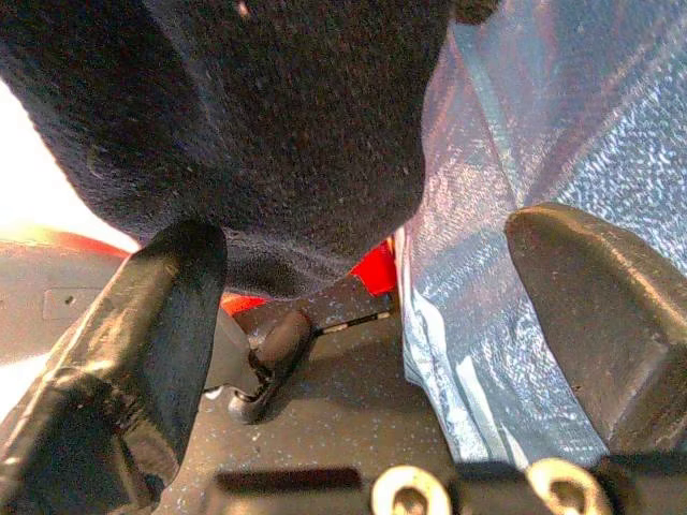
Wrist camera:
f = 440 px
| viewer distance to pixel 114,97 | 73 millimeters. |
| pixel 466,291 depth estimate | 310 millimeters. |
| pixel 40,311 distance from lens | 237 millimeters. |
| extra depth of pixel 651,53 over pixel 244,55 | 78 millimeters. |
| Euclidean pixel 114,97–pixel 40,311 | 217 millimeters. |
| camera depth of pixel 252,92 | 70 millimeters. |
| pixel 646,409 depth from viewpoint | 65 millimeters. |
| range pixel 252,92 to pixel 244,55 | 6 millimeters. |
